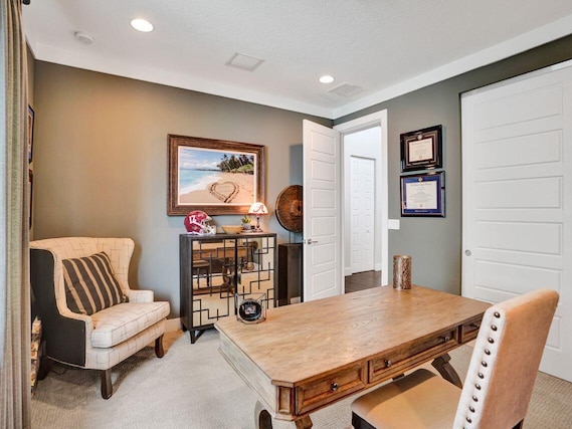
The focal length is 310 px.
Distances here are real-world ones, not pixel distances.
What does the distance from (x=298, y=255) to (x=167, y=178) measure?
187 cm

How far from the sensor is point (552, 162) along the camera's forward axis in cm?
230

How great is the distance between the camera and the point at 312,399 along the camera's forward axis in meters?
1.00

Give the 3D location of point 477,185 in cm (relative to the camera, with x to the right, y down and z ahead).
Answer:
(171, -26, 275)

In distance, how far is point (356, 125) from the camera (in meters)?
3.91

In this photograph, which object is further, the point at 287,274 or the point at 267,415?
the point at 287,274

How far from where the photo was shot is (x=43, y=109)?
269 cm

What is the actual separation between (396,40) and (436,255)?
202cm

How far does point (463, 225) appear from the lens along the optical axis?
285cm

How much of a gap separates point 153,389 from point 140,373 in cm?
29

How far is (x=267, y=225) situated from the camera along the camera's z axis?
3.83 metres

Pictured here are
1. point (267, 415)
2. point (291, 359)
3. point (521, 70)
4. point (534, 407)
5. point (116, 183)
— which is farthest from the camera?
point (116, 183)

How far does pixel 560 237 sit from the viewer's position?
89.0 inches

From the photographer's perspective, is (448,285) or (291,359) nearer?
(291,359)

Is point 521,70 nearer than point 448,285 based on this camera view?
Yes

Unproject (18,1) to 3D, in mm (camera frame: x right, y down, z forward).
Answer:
(-1444, -1151, 1678)

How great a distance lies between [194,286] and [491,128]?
303 centimetres

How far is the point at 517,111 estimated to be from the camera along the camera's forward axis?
2.49m

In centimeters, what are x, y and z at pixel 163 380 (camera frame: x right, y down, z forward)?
(-91, 123, 229)

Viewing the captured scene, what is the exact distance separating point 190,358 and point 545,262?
2944 mm

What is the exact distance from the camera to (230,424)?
71.2 inches

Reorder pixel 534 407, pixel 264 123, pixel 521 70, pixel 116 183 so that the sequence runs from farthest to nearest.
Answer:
1. pixel 264 123
2. pixel 116 183
3. pixel 521 70
4. pixel 534 407

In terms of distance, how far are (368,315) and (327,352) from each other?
451 millimetres
